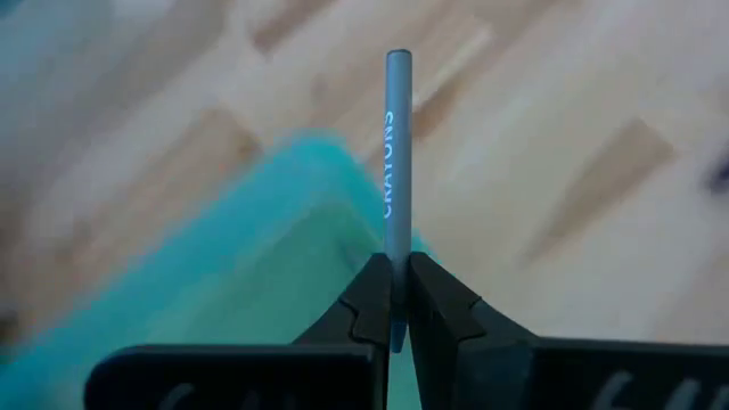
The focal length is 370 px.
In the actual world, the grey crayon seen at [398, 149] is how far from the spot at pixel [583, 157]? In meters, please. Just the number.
0.168

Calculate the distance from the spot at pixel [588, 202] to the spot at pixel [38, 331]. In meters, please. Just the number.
0.315

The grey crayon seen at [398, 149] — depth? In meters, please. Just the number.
0.098

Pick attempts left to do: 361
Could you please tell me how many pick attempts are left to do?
There are 361 pick attempts left to do.

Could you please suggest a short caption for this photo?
Grey crayon held by a black gripper

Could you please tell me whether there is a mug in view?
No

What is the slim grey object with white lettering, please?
A crayon

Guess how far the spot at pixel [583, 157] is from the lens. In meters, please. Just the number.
0.216

